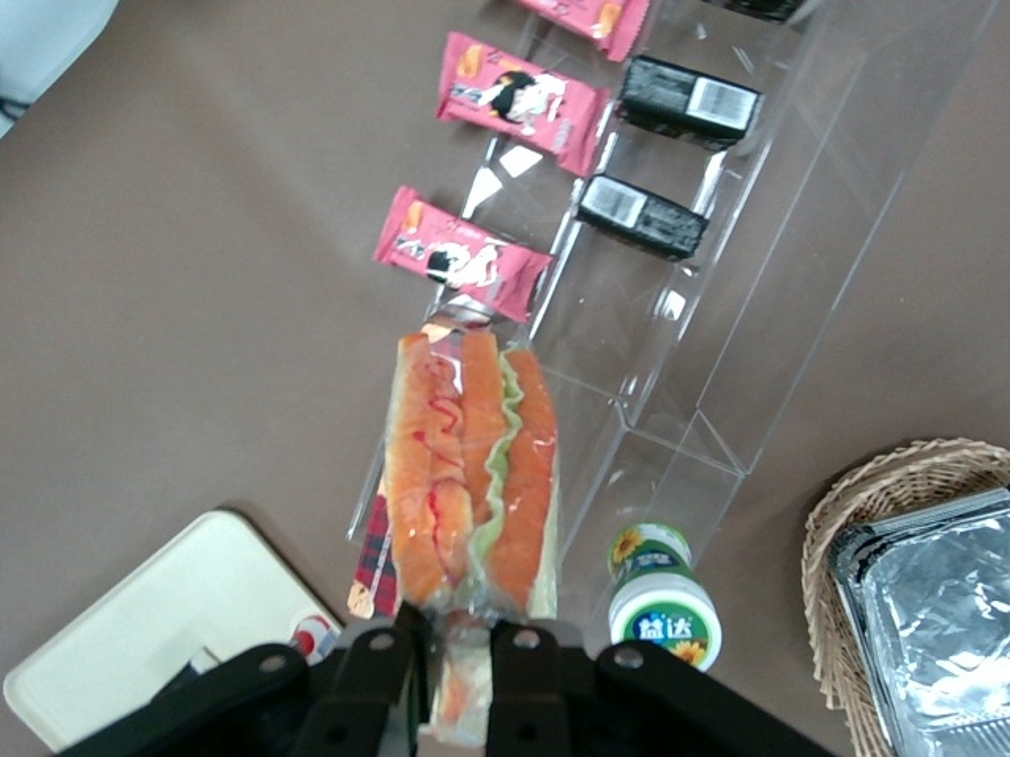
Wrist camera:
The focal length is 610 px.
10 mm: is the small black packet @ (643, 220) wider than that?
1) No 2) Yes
2) Yes
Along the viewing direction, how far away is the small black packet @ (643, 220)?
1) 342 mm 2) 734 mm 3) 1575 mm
1) 342 mm
